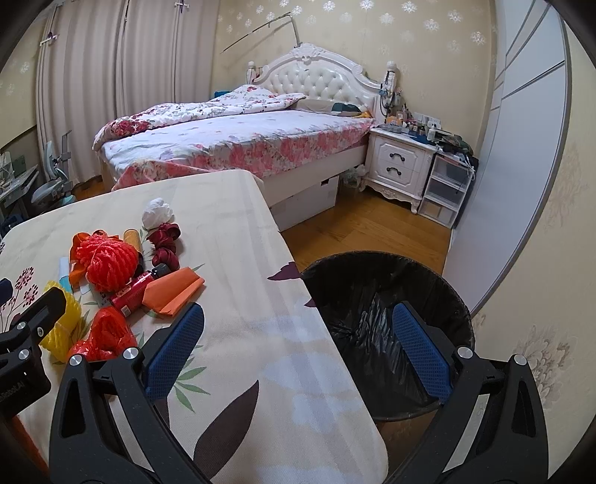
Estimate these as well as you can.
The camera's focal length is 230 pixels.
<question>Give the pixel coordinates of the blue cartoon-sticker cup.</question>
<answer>I'd need a view that shows the blue cartoon-sticker cup, and this one doesn't.</answer>
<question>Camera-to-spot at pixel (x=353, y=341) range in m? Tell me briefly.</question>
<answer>Depth: 0.329 metres.</answer>
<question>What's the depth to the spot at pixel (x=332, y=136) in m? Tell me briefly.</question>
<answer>It's about 1.238 metres away.</answer>
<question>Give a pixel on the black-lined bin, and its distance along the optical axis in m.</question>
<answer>(x=387, y=298), 0.357 metres</answer>
